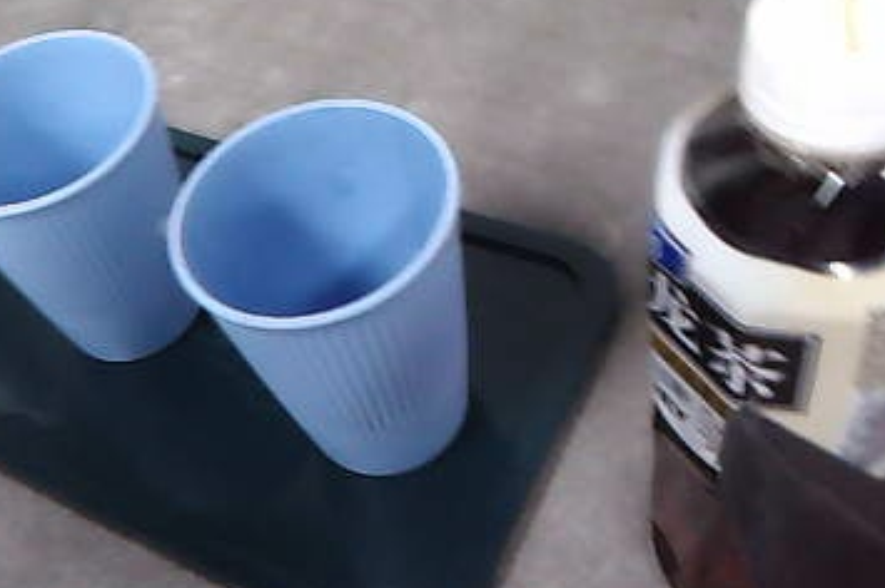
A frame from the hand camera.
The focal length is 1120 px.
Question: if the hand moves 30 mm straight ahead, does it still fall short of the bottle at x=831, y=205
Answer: Yep.

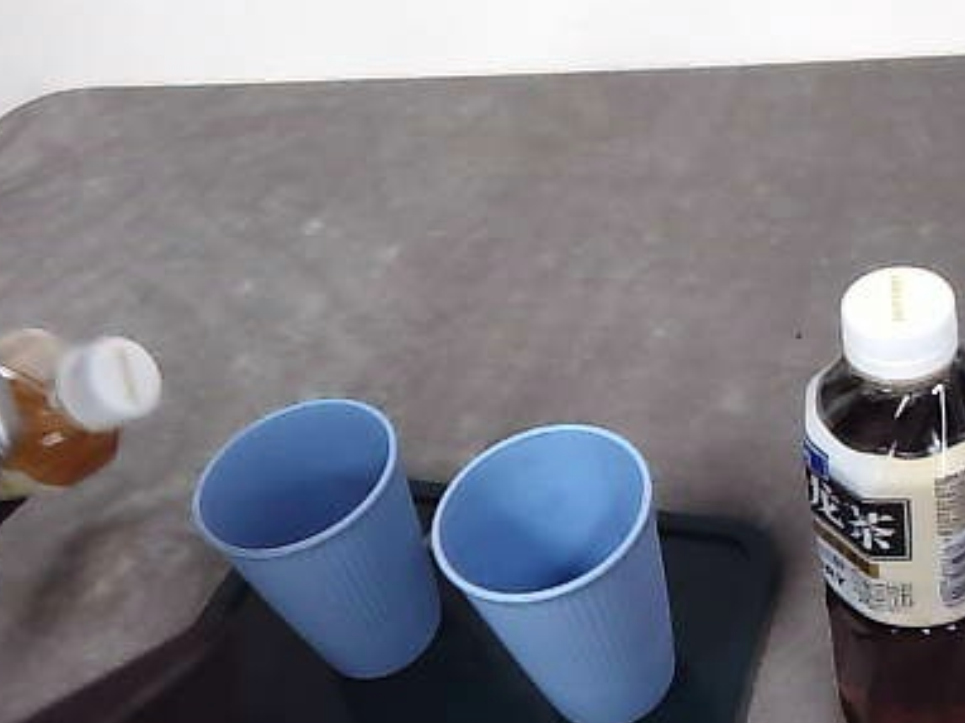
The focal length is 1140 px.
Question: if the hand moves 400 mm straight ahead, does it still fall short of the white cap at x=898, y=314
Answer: Nope.

